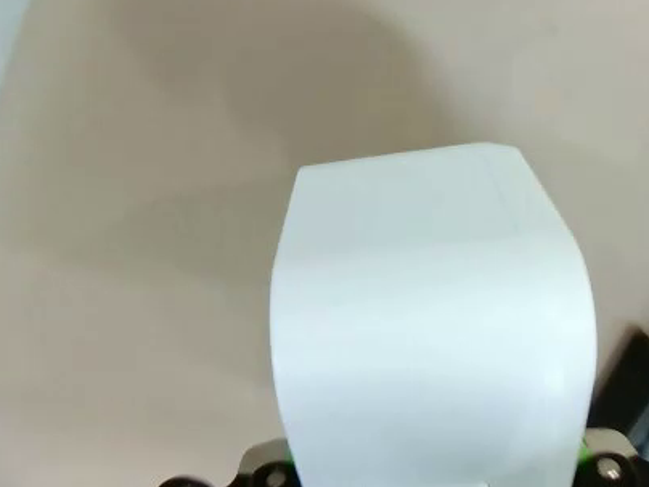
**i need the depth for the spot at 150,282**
19.5 centimetres.

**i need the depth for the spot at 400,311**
7.5 centimetres.

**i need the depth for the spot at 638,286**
20.9 centimetres.

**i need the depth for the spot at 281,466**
10.5 centimetres.

